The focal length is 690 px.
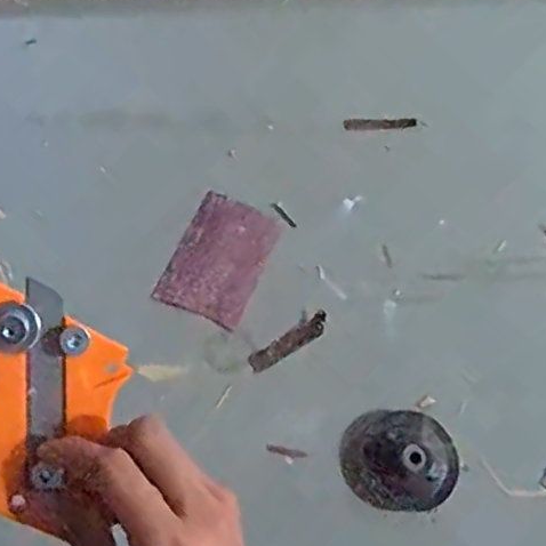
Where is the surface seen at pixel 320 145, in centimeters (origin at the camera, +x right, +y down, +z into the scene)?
(4.8, -13.5, 73.4)

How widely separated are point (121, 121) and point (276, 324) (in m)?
0.269

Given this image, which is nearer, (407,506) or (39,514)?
(39,514)

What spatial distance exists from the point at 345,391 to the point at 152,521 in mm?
391

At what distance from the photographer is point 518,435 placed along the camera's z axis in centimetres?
65.9

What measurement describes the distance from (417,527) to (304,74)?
1.518 ft

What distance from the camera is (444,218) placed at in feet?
2.373

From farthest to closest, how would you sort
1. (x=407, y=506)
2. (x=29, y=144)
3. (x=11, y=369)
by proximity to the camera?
(x=29, y=144)
(x=407, y=506)
(x=11, y=369)

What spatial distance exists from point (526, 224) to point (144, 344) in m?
0.399

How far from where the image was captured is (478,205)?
2.397 feet

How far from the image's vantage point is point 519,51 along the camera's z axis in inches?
30.39

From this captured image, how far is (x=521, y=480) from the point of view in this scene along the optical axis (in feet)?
2.124

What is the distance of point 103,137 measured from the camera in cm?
70.5

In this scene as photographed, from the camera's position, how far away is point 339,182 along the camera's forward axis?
72.5cm

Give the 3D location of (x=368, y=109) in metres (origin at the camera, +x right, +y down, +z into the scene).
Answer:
(0.100, -0.177, 0.751)

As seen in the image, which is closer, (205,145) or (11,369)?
(11,369)

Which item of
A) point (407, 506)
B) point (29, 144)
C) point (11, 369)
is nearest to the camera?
point (11, 369)

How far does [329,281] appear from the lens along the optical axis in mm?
682

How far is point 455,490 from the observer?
644mm

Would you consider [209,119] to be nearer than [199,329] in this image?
No

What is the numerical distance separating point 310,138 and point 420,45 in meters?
0.164

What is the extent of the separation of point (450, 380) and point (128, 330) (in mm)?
305

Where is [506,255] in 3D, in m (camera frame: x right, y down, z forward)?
(0.228, -0.019, 0.716)
